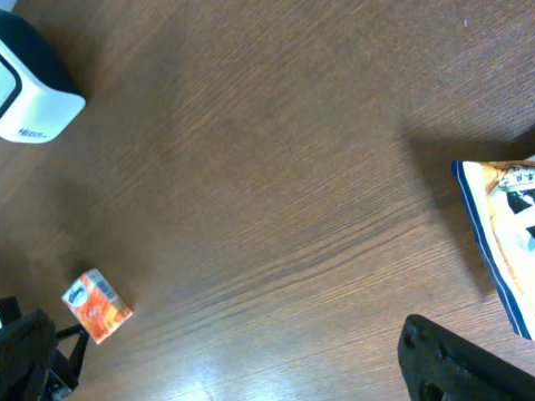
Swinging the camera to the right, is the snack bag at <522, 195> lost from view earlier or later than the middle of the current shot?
later
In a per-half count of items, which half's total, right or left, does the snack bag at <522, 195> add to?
right
